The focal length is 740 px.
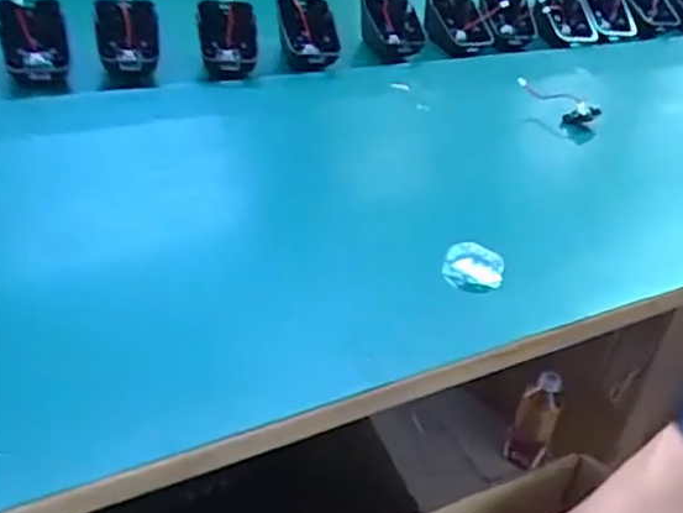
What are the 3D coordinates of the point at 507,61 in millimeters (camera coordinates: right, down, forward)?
(143, -168, 634)

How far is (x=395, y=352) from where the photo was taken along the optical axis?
74.0cm

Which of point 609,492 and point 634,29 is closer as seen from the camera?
point 609,492

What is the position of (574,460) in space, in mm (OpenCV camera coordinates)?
(136, 119, 424)

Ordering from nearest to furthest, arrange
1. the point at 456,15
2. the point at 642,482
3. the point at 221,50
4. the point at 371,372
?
the point at 642,482 → the point at 221,50 → the point at 456,15 → the point at 371,372

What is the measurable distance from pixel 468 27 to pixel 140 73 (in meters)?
0.296

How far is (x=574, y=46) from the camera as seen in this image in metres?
0.684

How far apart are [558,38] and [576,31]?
0.034m

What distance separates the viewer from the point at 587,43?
695 mm

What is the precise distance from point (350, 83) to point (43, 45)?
0.727ft

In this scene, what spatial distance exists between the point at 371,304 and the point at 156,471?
1.460 ft

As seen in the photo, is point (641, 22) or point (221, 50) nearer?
point (221, 50)

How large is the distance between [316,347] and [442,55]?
11.68 inches

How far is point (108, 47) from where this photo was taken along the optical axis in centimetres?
53.3

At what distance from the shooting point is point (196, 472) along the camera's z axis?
28.1 cm

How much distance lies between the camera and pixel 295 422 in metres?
0.296

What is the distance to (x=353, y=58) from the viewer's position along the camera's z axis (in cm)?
59.2

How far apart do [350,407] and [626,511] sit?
0.500 feet

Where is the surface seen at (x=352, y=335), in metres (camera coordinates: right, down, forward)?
(0.011, 0.077, 0.721)

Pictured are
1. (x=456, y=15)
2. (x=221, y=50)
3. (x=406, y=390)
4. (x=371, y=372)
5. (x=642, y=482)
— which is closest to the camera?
(x=406, y=390)

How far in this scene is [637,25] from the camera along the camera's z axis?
2.395 feet

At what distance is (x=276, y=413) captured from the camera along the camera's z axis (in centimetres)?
73.6

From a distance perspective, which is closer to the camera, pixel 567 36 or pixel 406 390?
pixel 406 390
